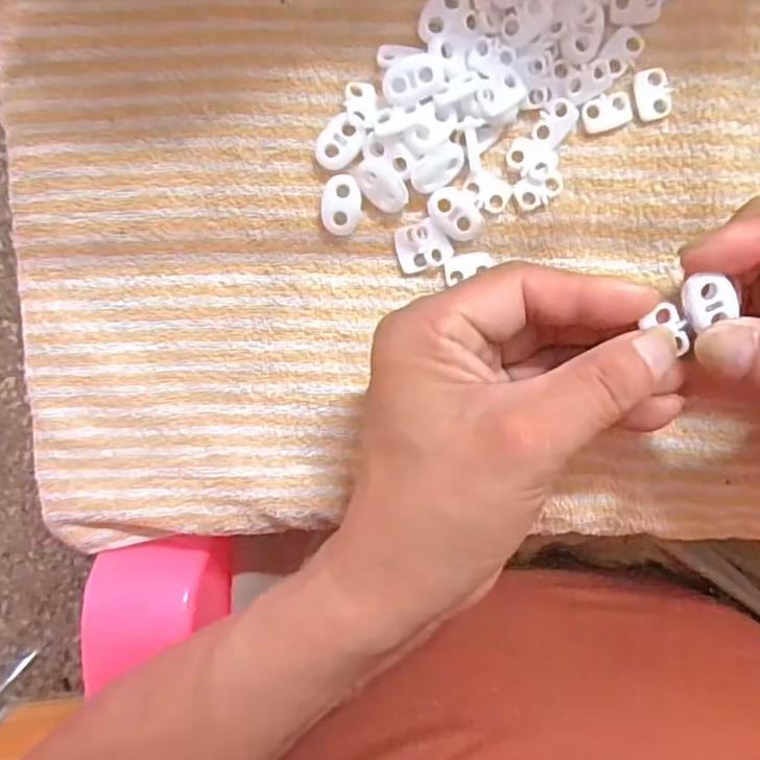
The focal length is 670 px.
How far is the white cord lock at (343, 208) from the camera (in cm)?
26.2
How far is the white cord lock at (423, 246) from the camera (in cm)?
26.3
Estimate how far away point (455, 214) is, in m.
0.258
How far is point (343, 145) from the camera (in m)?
0.255
